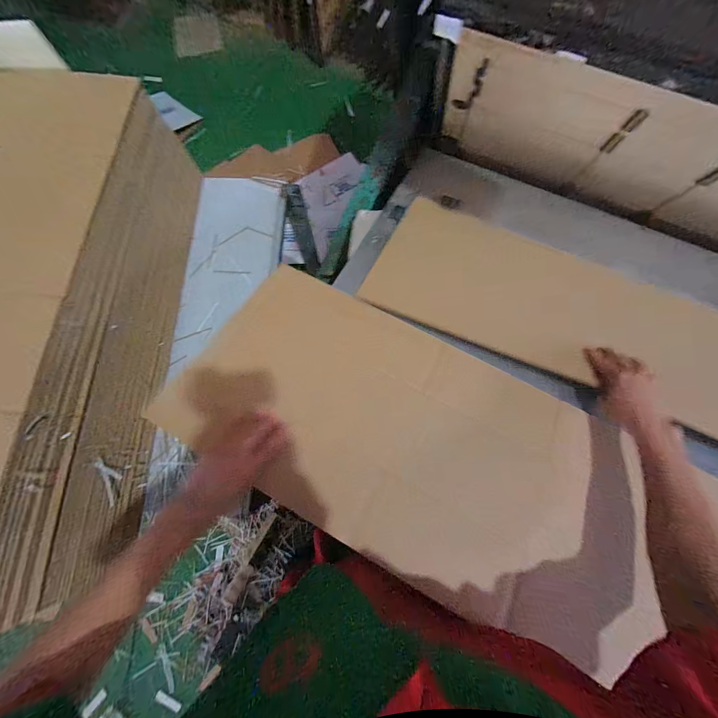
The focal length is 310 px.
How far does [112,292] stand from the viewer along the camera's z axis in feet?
2.344

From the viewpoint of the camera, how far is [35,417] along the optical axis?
0.568 meters

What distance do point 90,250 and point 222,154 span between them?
1.963m

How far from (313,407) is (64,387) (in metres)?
0.514

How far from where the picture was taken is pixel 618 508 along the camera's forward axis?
1.546 ft

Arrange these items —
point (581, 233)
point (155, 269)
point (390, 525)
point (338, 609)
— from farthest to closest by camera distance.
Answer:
point (581, 233)
point (155, 269)
point (390, 525)
point (338, 609)

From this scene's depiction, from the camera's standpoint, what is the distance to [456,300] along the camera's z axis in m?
0.691

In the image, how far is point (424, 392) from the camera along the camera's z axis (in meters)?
0.566

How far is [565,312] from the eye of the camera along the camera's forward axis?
1.947 feet

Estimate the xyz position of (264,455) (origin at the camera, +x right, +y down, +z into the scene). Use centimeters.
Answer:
(-14.1, 14.4, 46.1)

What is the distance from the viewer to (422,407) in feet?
1.837

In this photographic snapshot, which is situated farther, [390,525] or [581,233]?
[581,233]

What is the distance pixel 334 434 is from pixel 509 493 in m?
0.302

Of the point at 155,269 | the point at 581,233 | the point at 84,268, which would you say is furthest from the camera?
the point at 581,233

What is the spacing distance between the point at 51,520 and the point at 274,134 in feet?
8.126

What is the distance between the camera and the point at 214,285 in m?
0.939

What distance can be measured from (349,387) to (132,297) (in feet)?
2.024

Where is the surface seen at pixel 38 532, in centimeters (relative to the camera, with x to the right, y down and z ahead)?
(-60.1, 32.4, 58.0)

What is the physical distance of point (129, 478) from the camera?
2.506 feet

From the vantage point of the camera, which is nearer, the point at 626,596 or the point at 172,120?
the point at 626,596

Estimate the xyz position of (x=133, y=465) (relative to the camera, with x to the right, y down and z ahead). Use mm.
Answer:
(-566, 268, 777)

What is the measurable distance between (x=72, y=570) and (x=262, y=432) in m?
0.566

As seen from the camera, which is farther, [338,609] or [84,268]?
[84,268]
